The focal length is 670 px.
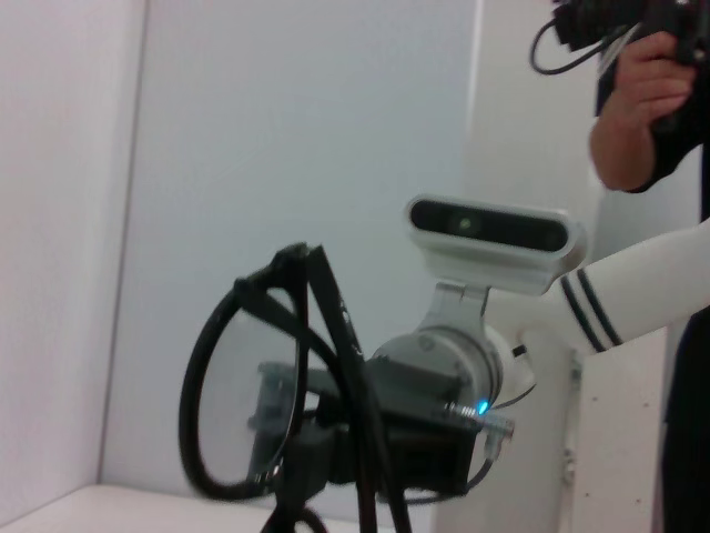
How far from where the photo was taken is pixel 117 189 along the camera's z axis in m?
0.77

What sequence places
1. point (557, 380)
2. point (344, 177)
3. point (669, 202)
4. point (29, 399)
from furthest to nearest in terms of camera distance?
point (669, 202) > point (557, 380) > point (344, 177) > point (29, 399)

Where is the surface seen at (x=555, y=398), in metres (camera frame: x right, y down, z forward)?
(0.530, 0.329, 1.736)

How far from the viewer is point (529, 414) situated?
1.73 m

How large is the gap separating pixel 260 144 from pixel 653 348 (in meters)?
1.35

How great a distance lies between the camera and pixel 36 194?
61.8cm

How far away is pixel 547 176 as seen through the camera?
194.4 centimetres

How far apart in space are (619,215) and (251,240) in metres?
1.57

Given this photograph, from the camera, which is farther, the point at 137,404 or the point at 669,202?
the point at 669,202

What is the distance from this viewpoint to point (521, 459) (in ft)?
5.67

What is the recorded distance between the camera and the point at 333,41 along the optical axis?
0.78 m

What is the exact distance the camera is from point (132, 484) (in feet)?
2.57

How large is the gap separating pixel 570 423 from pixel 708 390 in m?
0.92

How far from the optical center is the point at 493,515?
1732 mm

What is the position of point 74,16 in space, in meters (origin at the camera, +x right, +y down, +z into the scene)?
(-0.265, -0.246, 0.663)

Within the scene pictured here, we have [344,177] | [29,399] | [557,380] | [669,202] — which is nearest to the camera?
[29,399]

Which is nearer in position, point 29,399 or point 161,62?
point 29,399

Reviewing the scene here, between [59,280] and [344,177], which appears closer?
[59,280]

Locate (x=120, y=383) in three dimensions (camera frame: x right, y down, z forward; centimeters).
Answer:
(-26.4, 13.3, 78.9)

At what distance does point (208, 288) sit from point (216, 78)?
9.64 inches

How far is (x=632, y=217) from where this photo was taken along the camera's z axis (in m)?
2.05

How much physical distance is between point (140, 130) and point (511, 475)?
1.33 m

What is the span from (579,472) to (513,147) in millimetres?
898
